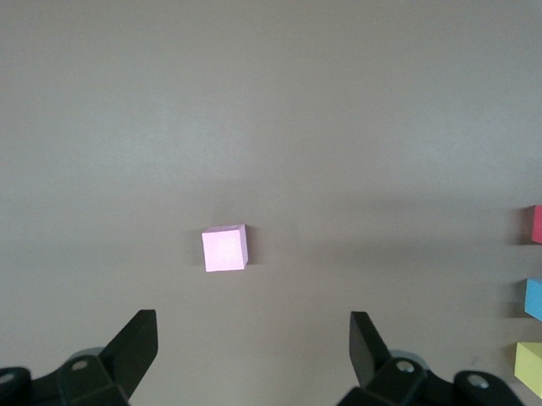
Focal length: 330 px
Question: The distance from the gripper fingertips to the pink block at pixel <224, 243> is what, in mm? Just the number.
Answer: 348

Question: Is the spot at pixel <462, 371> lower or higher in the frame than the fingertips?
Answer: lower

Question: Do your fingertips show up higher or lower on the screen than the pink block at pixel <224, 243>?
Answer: lower

